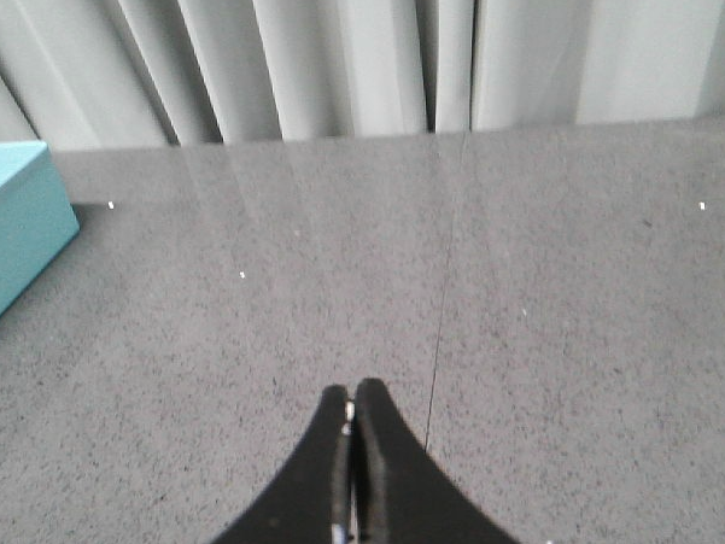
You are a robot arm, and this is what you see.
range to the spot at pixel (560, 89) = 67.2 centimeters
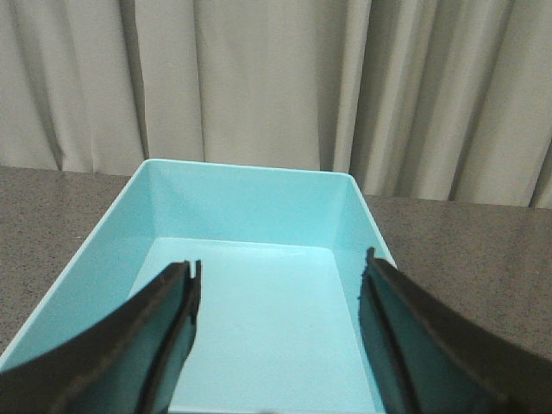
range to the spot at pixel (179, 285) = 10.4 centimeters
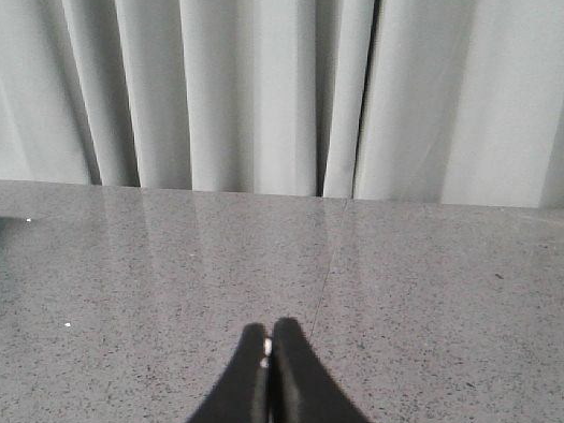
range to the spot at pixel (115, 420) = 36.3 centimeters
